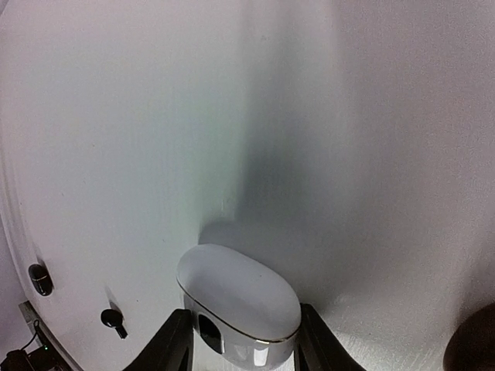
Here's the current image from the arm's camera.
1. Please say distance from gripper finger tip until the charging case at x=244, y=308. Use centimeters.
roughly 2.3 centimeters
